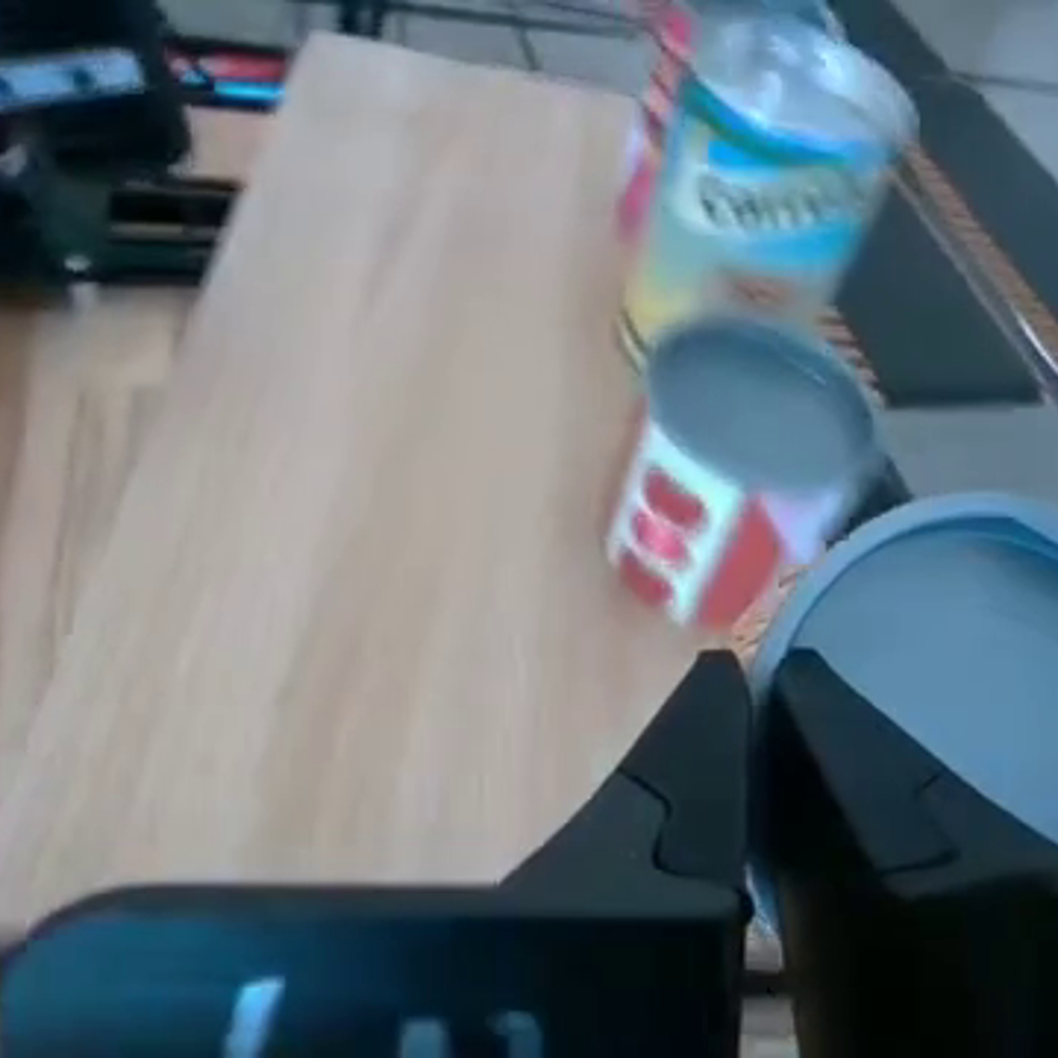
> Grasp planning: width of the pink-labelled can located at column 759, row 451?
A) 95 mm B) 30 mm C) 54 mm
C
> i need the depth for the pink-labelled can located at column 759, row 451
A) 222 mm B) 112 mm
A
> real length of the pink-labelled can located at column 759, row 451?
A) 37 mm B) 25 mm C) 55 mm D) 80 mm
D
